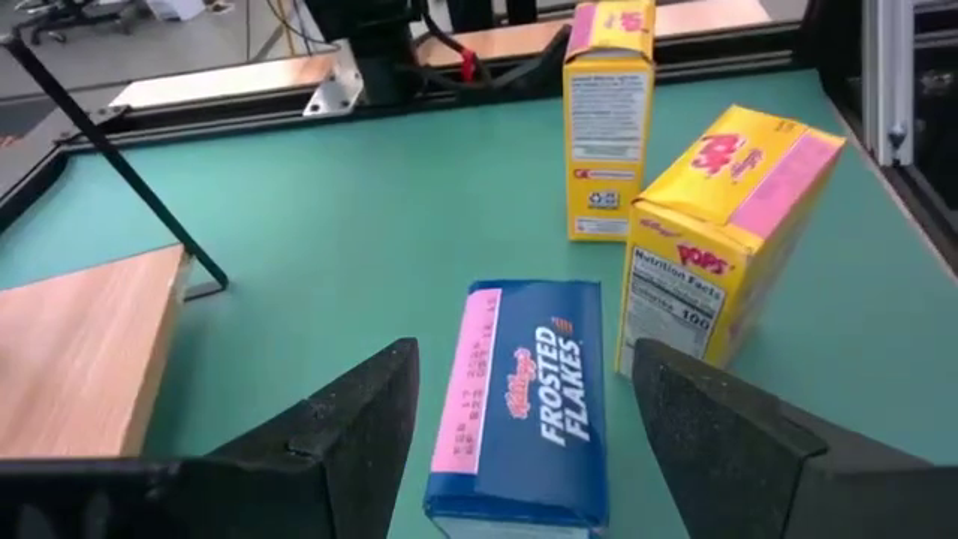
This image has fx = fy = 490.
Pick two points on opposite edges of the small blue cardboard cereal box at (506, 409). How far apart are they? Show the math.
True size: about 4.0 cm
Edges: (445, 409), (603, 409)
Apparent size = 603 - 445 = 158 px
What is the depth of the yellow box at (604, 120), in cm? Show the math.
True size: about 4.1 cm
Edges: (565, 120), (648, 120)
Apparent size = 648 - 565 = 83 px
Depth = focal length * true size / apparent size = 490 * 4.1 / 83 = 24.2 cm
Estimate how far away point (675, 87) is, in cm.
41.1
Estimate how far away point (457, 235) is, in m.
0.34
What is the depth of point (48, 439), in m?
0.23
